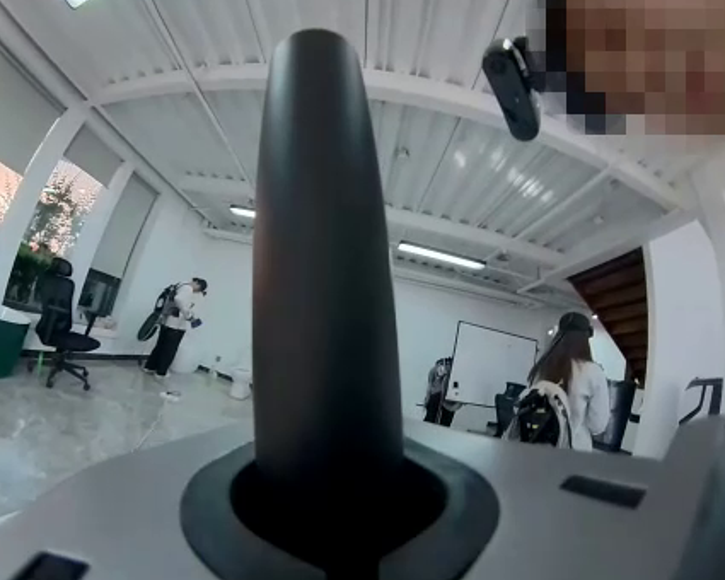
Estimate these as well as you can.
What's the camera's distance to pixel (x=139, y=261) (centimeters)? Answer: 282.4 centimeters.
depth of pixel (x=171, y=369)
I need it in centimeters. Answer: It's roughly 326.5 centimeters from the lens.
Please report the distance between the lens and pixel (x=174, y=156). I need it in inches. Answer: I'd estimate 101.9 inches.
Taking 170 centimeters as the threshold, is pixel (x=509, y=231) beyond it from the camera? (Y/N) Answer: Y
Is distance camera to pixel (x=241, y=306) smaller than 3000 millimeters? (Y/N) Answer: N
